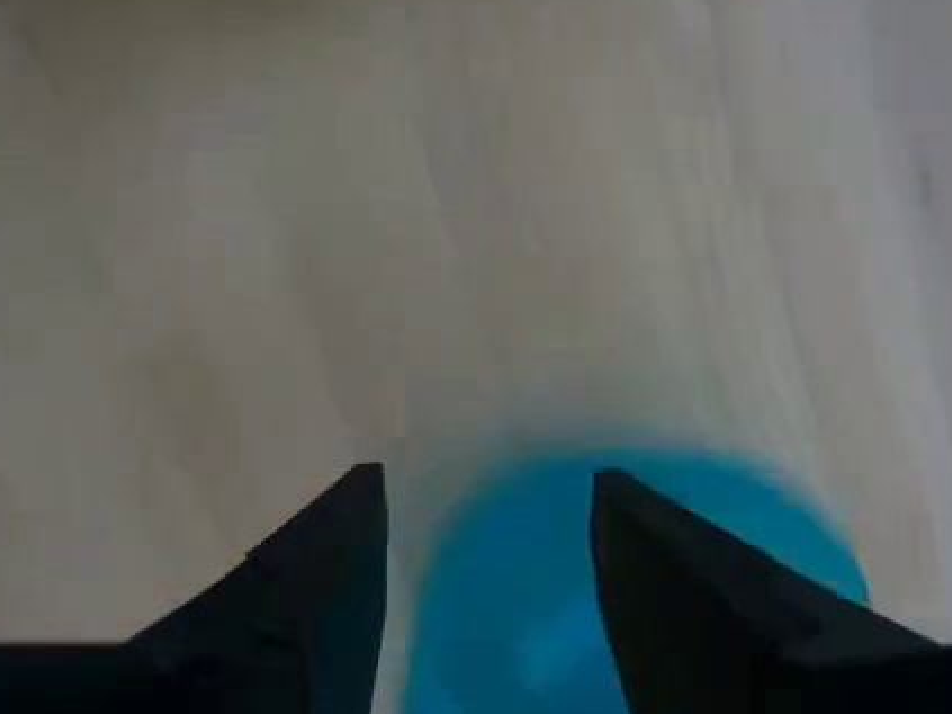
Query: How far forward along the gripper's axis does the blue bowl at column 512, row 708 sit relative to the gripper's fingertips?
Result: Around 74 mm forward.
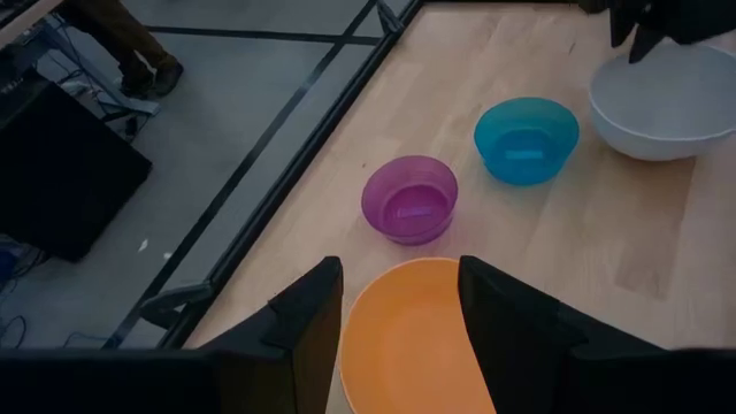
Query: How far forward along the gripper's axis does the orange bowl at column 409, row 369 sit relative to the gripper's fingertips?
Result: Around 187 mm forward.
